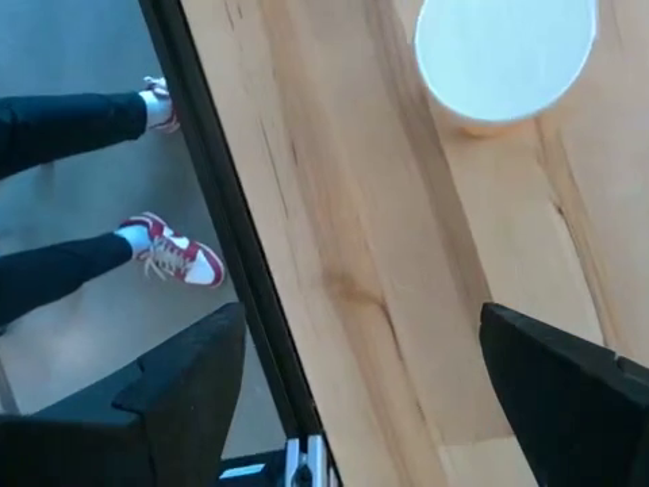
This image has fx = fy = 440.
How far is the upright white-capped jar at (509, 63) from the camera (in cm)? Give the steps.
True size ≈ 4.2 cm
Edges: (417, 63), (586, 63)
Size in pixels = 586 - 417 = 169 px
Depth = focal length * true size / size in pixels = 440 * 4.2 / 169 = 10.9 cm
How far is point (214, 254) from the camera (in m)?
1.134
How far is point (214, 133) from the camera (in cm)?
21.6
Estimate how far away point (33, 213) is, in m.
1.342
